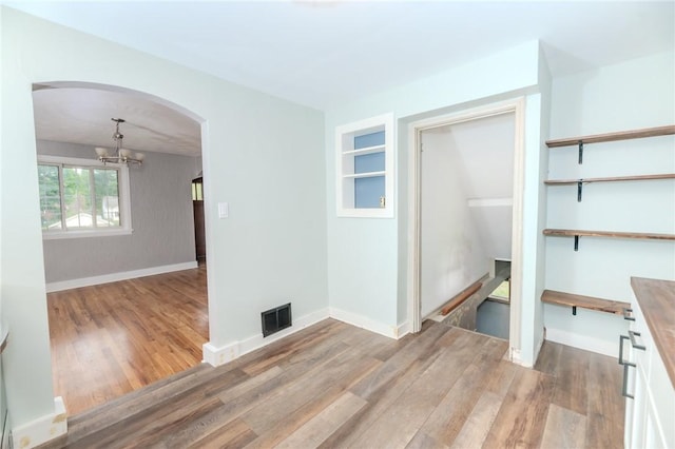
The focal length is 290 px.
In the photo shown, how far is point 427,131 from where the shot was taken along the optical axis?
294 cm

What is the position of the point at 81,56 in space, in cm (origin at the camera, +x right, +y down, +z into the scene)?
(-151, -100, 170)

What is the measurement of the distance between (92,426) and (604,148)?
160 inches

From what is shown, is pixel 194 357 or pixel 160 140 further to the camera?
pixel 160 140

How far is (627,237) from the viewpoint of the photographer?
2.12 meters

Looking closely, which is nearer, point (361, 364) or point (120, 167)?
point (361, 364)

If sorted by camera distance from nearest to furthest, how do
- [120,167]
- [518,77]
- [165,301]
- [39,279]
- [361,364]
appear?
[39,279]
[518,77]
[361,364]
[165,301]
[120,167]

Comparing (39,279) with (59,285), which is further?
(59,285)

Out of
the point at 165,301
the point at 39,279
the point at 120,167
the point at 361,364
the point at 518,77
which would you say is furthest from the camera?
the point at 120,167

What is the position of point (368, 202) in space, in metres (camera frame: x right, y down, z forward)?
(0.34, -0.24, 3.13)

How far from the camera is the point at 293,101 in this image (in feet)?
9.41

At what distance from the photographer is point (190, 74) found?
2.16 m

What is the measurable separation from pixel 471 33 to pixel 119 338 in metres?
3.99

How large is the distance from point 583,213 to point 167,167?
6567 mm

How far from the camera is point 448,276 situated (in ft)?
12.8

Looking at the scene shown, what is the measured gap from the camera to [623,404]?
1.78 meters

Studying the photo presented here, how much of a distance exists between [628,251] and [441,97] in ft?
6.23

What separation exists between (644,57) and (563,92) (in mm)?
483

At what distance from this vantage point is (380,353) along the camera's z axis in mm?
2498

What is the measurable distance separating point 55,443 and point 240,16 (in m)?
2.57

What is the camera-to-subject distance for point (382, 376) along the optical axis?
2158 mm

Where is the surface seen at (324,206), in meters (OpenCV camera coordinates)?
(-0.15, -0.21, 3.25)

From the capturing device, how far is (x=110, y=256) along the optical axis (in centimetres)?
520
